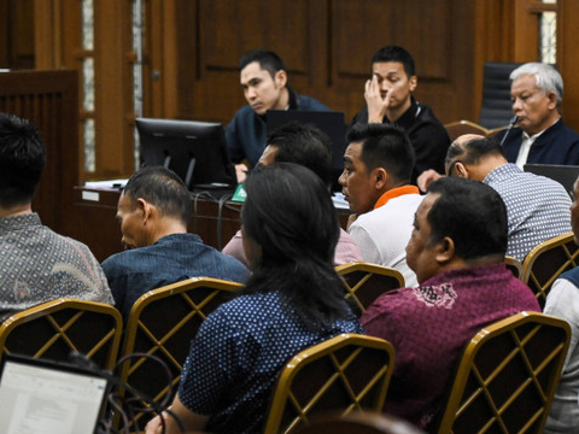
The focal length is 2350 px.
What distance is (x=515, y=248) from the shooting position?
23.3ft

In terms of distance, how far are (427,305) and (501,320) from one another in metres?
0.15

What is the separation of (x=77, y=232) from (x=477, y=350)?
672 centimetres

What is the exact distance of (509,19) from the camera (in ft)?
42.0

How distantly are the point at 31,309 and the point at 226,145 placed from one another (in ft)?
18.6

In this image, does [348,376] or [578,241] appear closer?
[348,376]

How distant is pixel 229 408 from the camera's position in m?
3.94

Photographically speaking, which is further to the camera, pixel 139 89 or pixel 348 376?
pixel 139 89

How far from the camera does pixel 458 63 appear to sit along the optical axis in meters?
13.4

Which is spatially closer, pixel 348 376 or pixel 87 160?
pixel 348 376

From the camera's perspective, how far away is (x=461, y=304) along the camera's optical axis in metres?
4.43

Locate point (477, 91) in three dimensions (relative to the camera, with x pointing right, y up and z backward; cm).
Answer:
(106, 71, -1321)

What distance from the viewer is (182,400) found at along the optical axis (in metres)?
3.96

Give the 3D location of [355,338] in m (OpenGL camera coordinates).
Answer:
(0.11, -0.20, -3.95)

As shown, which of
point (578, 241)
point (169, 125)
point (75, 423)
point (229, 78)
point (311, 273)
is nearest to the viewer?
point (75, 423)

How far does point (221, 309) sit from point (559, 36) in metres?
8.33

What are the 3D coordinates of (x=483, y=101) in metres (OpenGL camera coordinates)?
(1.03, 0.61, -12.45)

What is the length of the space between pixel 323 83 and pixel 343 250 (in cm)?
823

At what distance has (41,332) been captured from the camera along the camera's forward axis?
4770 mm

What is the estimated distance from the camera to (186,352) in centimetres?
529

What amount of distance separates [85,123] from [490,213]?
11.4 m

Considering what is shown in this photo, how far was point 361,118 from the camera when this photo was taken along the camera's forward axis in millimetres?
11289

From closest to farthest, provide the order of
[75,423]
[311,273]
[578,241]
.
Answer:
[75,423] → [311,273] → [578,241]
